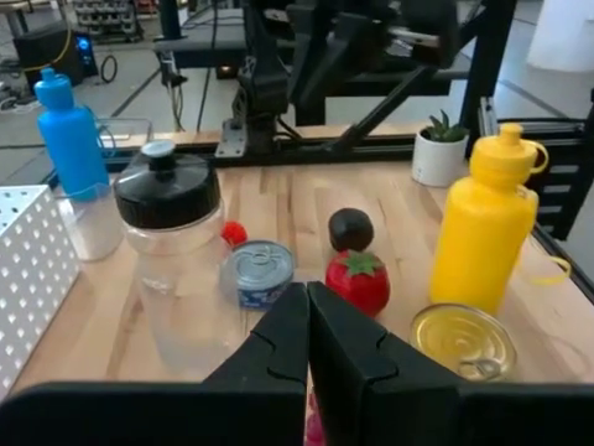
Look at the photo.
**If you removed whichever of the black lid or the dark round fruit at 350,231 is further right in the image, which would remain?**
The black lid.

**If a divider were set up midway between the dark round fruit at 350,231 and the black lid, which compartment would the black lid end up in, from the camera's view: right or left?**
Left.

